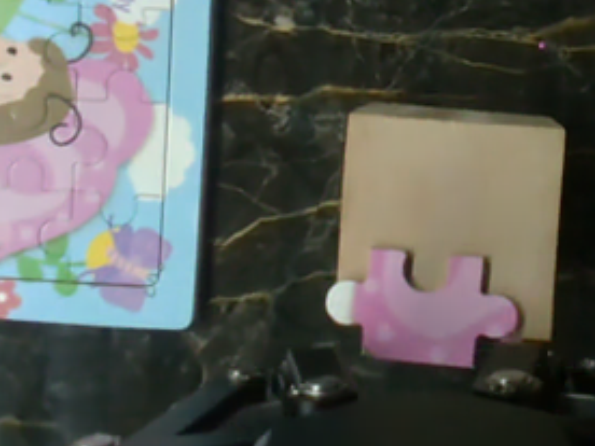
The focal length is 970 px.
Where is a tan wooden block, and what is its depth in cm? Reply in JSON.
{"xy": [453, 171], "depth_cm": 26.3}
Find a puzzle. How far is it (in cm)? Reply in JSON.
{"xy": [3, 130], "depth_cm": 32.4}
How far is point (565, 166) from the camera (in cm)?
32.2
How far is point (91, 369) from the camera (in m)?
0.330
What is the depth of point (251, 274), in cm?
32.7
